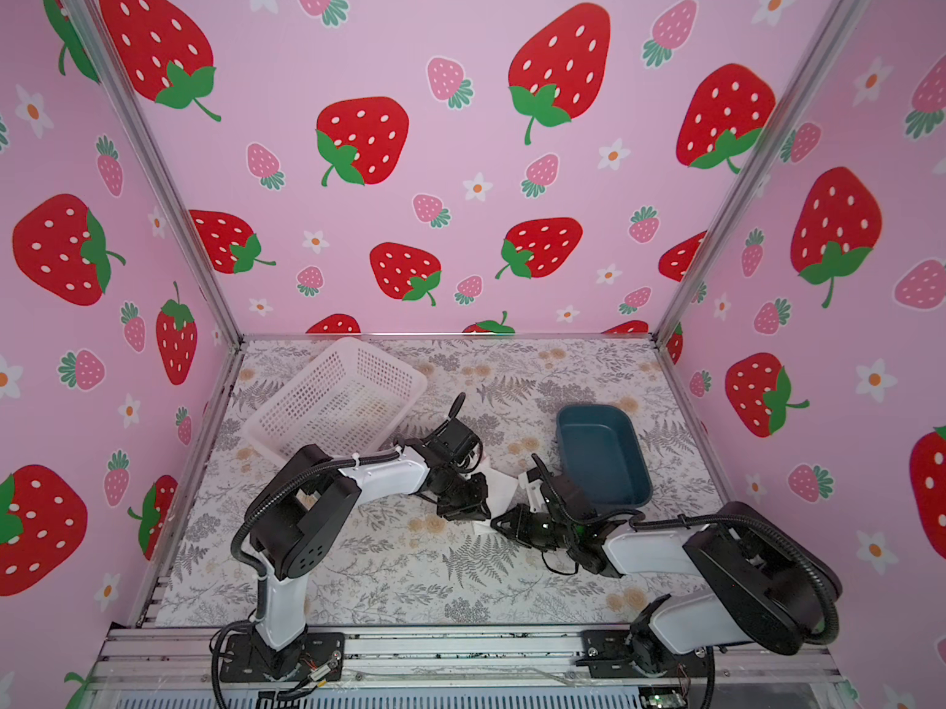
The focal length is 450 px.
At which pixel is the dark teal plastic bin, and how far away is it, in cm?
(600, 447), 101.0 cm
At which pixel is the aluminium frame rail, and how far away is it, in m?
(317, 663), 0.735 m
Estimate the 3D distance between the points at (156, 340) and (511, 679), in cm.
92.4
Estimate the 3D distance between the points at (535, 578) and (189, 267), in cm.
101.6
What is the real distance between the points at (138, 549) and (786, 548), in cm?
102.8
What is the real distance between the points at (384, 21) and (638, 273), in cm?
79.4
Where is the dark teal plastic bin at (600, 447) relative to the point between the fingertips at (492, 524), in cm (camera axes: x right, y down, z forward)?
26.0, -13.7, 11.3
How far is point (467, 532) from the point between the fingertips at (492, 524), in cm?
5.2
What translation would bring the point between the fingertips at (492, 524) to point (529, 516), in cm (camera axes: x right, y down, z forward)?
5.6, -3.9, -8.0
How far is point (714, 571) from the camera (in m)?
0.468
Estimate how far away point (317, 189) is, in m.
0.958
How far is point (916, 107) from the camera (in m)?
0.618
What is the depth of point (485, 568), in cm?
84.9
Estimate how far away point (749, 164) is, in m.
0.907
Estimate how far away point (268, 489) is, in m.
0.529
